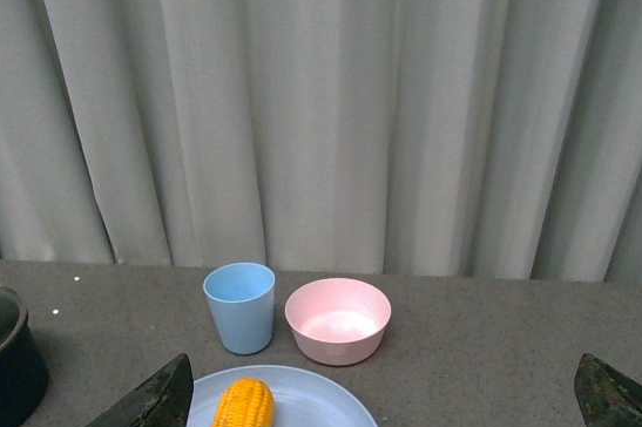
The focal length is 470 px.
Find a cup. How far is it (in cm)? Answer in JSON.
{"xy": [250, 282], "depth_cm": 55.2}
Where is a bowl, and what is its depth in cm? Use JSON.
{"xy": [337, 314], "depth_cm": 58.5}
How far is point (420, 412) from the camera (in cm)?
46.1
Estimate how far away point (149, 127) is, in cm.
60.8
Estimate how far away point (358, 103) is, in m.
0.561
